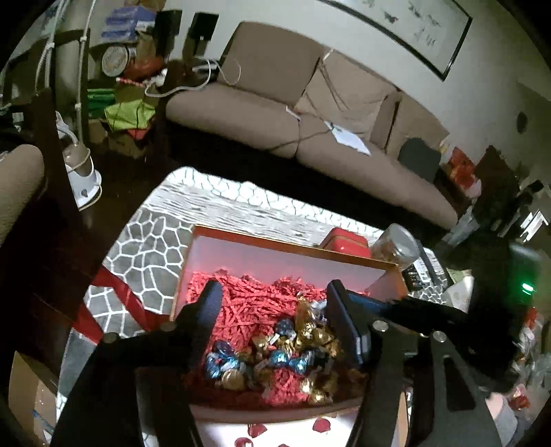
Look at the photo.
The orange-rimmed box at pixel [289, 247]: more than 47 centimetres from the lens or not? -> No
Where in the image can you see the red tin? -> [345, 241]
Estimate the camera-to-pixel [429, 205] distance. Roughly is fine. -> Approximately 100 centimetres
